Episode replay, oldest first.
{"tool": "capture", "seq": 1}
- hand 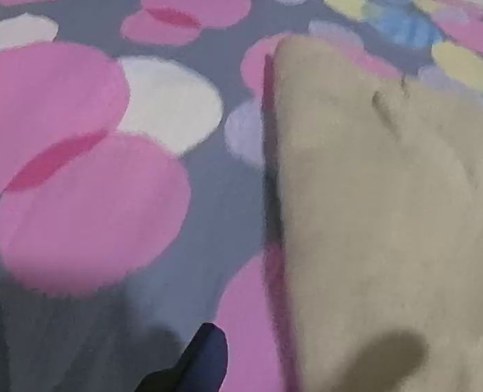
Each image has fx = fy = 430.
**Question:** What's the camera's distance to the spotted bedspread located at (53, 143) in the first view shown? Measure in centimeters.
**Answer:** 24.3

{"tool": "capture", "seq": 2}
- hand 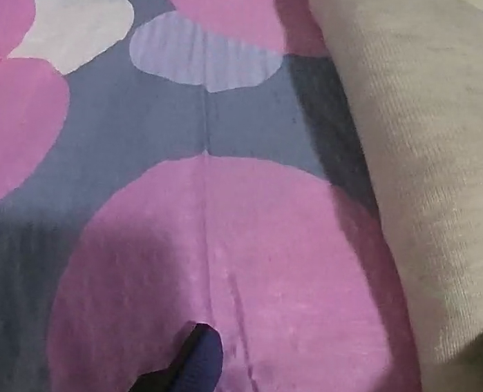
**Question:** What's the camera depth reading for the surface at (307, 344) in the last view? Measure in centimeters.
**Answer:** 11.3

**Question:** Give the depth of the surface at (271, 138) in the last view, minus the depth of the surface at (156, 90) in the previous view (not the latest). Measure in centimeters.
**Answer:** -12.3

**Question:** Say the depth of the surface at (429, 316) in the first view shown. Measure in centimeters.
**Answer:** 14.4

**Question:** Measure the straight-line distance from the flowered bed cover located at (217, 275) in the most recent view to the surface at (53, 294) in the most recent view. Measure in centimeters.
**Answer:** 5.2

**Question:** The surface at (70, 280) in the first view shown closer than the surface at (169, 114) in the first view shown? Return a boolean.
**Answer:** True

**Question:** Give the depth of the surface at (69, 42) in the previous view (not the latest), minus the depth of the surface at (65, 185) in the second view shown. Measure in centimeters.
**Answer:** 18.6

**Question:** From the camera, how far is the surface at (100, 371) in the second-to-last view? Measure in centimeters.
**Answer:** 15.0

